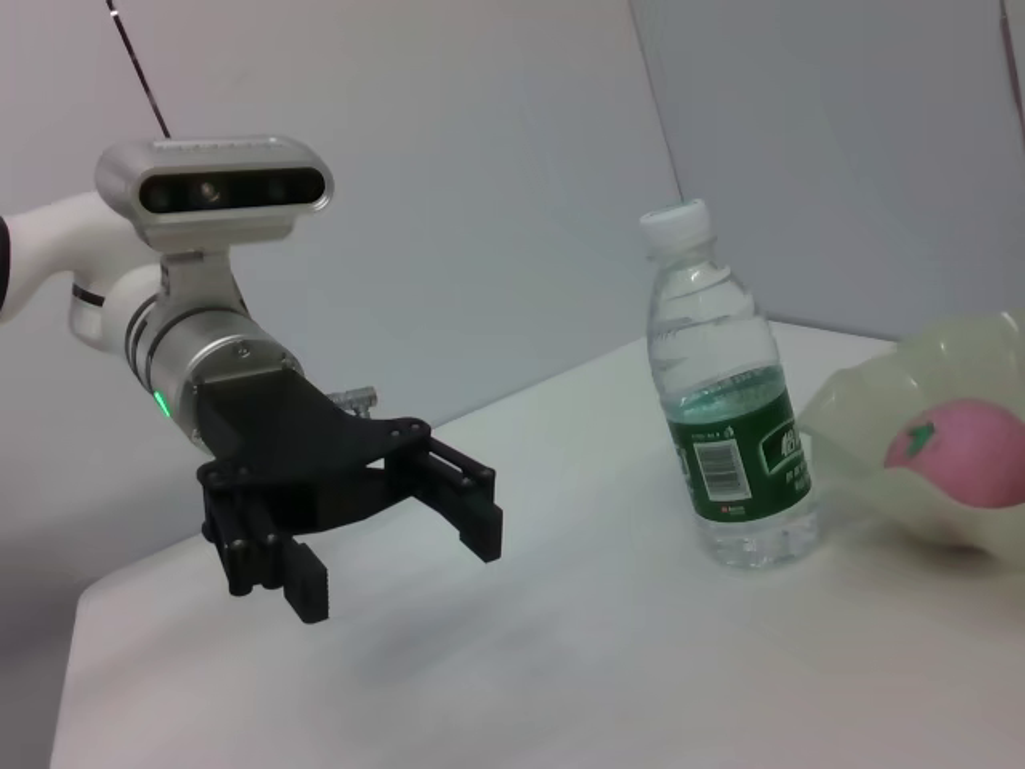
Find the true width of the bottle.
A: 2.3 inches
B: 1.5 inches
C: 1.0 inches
A: 2.3 inches
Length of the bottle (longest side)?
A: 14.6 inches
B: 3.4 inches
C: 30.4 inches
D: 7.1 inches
D: 7.1 inches
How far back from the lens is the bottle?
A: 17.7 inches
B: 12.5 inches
A: 17.7 inches
